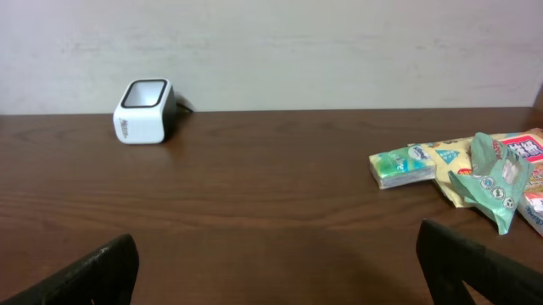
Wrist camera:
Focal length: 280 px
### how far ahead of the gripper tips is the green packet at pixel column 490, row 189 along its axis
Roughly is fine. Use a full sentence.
Only counting the approach direction, the green packet at pixel column 490, row 189 is forward of the fingertip plane by 8 in.

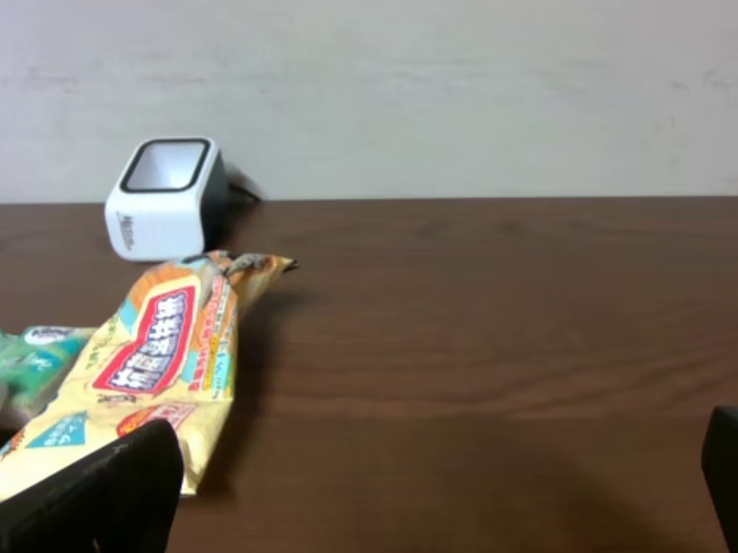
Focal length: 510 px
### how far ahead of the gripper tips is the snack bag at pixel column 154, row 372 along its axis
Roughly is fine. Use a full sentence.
Only counting the approach direction, the snack bag at pixel column 154, row 372 is forward of the fingertip plane by 7 in.

